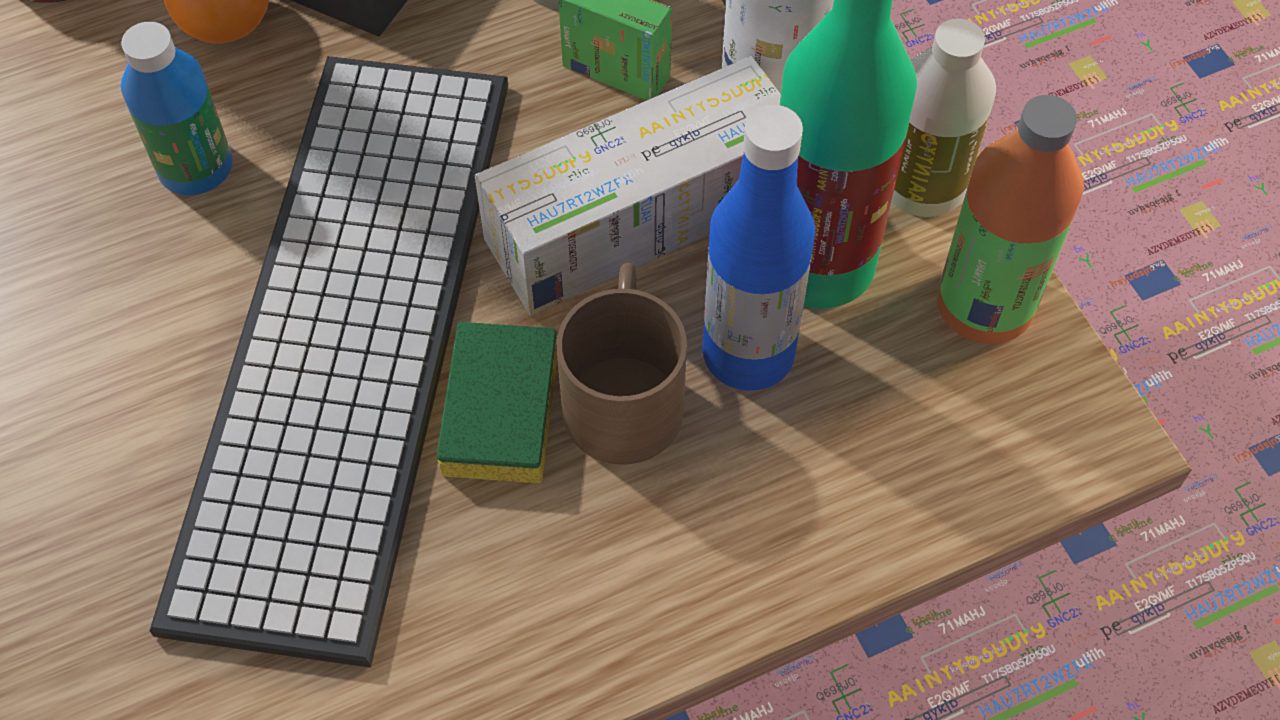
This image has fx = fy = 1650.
Please report the distance between the lens and the box near <620, 187>.
(A) 69.8 in
(B) 40.7 in
(C) 13.9 in
(D) 23.7 in
=> (B) 40.7 in
Quick one: depth of the spot at pixel <993, 125>?
(A) 155.1 in
(B) 45.3 in
(C) 83.8 in
=> (C) 83.8 in
Measure how far the bottle near <945, 121> and the mug near <622, 362> are from each other.
(A) 9.9 in
(B) 2.5 in
(C) 5.0 in
(D) 19.8 in
=> (A) 9.9 in
Tell me which of the mug near <622, 362> and the spot at pixel <919, 40> is more distant from the lens.
(A) the spot at pixel <919, 40>
(B) the mug near <622, 362>
=> (A) the spot at pixel <919, 40>
What's the as-the-crow-flies distance from the box near <620, 187> to the spot at pixel <1037, 162>?
(A) 2.7 in
(B) 10.2 in
(C) 19.8 in
(D) 5.3 in
=> (B) 10.2 in
For the spot at pixel <891, 713> and the bottle near <945, 121>, how much farther from the camera is the first?
(A) 49.6 in
(B) 153.9 in
(C) 28.2 in
(D) 87.4 in
=> (C) 28.2 in
Taking depth into account, what's the distance between the spot at pixel <1078, 151> and the spot at pixel <919, 40>?
(A) 10.4 in
(B) 15.8 in
=> (A) 10.4 in
Taking the spot at pixel <515, 448> as the closer one, how much farther is the spot at pixel <1078, 151>?
(A) 10.3 in
(B) 43.8 in
(C) 21.2 in
(D) 5.0 in
=> (B) 43.8 in
